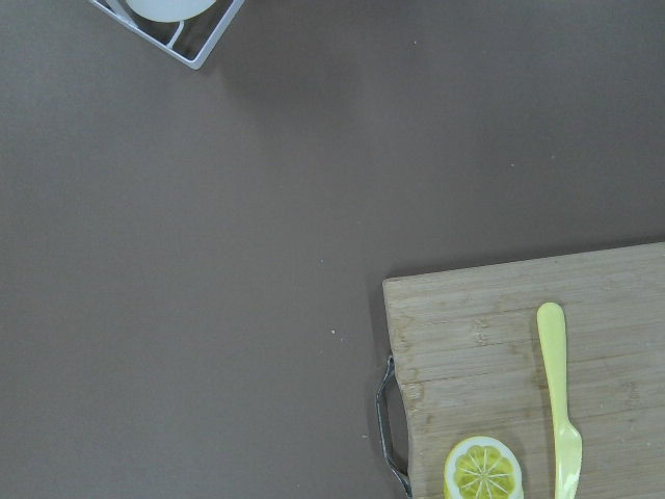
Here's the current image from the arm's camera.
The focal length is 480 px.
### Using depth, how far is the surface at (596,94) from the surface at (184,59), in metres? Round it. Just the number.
0.35

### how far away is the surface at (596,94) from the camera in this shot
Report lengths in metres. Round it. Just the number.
0.41

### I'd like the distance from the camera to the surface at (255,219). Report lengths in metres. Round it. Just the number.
0.40

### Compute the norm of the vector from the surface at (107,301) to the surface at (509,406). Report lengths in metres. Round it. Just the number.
0.34

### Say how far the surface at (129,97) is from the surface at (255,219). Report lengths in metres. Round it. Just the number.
0.15

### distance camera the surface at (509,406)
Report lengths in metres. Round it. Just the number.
0.38

